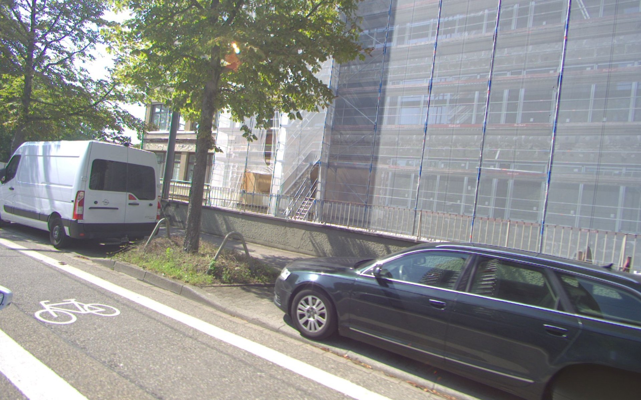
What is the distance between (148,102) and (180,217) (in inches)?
206

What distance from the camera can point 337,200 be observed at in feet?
59.1

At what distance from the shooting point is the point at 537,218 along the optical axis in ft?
44.0

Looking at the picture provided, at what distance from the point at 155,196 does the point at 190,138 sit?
20.1m

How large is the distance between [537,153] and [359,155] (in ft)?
26.8

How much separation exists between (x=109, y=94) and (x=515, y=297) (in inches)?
564

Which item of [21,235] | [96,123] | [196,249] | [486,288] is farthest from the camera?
[96,123]

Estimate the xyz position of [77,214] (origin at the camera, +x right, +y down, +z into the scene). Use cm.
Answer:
(-532, 11, 718)

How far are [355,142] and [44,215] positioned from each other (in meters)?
15.1

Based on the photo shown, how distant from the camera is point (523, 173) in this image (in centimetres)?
1379

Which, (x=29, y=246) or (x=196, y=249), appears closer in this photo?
(x=196, y=249)

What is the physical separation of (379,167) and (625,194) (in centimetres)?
1010

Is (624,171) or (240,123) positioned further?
(624,171)

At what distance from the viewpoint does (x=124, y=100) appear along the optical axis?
13.9m

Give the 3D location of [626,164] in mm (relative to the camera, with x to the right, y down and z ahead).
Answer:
(12320, -1755, 13346)

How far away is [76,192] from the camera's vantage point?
23.5 ft

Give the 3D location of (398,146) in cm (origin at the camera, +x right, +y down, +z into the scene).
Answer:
(422, -333, 1817)

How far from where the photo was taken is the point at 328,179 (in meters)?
20.4

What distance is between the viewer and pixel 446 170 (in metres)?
15.3

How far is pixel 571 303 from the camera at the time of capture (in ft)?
9.72

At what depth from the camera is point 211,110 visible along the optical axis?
6789 millimetres

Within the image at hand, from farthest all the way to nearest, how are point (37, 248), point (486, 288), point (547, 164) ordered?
point (547, 164) > point (37, 248) > point (486, 288)

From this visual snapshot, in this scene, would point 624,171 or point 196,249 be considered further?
point 624,171
